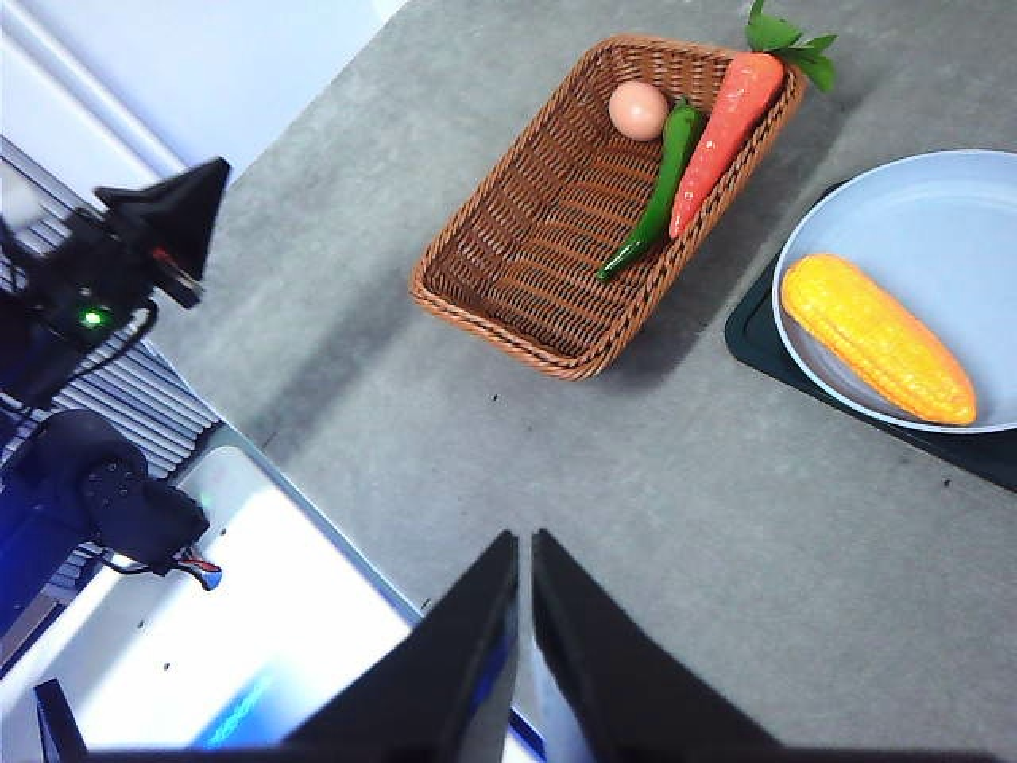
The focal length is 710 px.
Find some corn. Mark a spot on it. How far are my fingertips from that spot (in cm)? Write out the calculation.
Where the fingertips would meet: pixel (527, 551), depth ≈ 12.3 cm
Corn: pixel (877, 337), depth ≈ 40.9 cm
Forward = object depth - fingertip depth = 40.9 - 12.3 = 28.6 cm
Right of the fingertips ≈ 20.1 cm
Down from the fingertips ≈ -5.3 cm
Straight-line distance = √(forward² + right² + down²) = √(28.6² + 20.1² + (-5.3)²) = 35.4 cm
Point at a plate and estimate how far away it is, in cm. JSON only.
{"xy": [938, 209], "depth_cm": 47.2}
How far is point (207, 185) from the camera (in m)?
0.449
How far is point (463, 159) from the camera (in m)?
0.704
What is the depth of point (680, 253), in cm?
47.6
